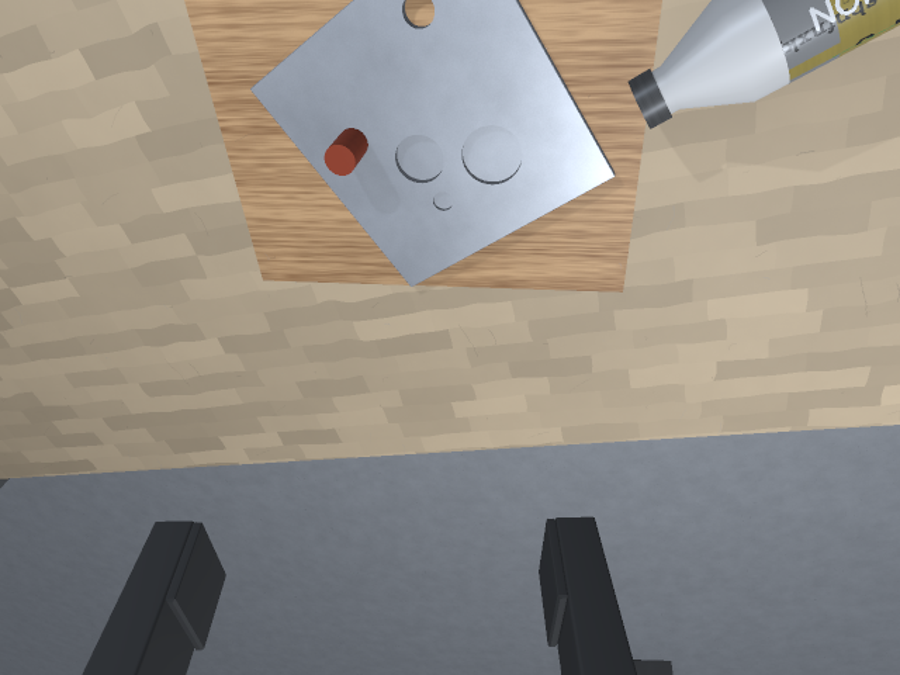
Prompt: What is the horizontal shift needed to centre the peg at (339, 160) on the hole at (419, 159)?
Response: approximately 5 centimeters

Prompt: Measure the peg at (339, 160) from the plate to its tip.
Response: approximately 3 centimeters

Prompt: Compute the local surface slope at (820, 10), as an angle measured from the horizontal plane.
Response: approximately 11°

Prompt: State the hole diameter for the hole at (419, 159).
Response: approximately 3 centimeters

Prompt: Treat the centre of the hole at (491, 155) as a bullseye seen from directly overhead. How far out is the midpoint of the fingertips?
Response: approximately 3 centimeters

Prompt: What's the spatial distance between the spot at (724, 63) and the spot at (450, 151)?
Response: approximately 17 centimeters

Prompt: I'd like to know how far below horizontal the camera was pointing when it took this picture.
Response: approximately 52°

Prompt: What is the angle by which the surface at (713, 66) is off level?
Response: approximately 28°

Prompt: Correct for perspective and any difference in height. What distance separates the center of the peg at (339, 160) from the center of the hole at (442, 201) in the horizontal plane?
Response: approximately 7 centimeters

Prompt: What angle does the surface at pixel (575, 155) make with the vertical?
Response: approximately 90°

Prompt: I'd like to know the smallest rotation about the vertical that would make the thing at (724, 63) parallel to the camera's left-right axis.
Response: approximately 34°

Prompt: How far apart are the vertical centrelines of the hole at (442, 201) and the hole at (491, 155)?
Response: approximately 5 centimeters

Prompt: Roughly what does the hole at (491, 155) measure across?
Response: approximately 4 centimeters

